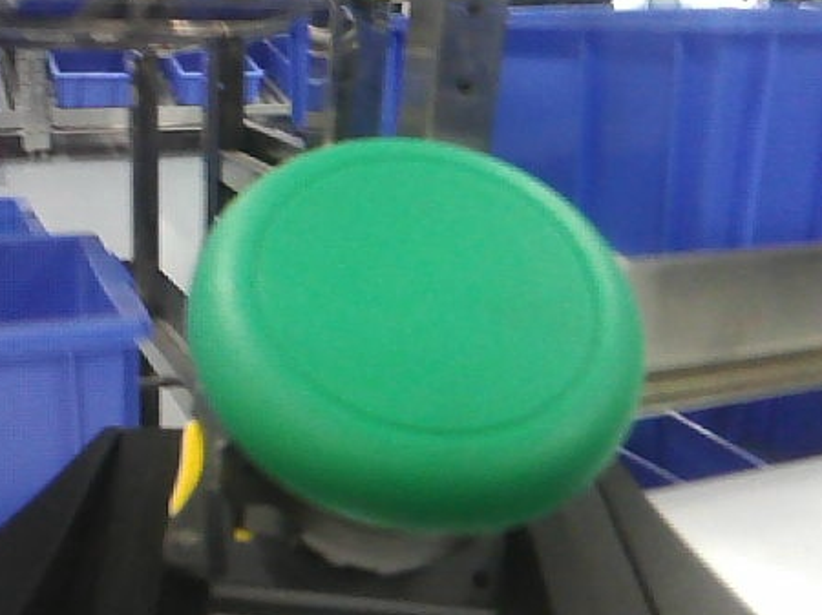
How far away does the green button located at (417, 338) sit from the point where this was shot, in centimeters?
7.7 cm.
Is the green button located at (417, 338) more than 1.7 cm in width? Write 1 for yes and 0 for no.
1
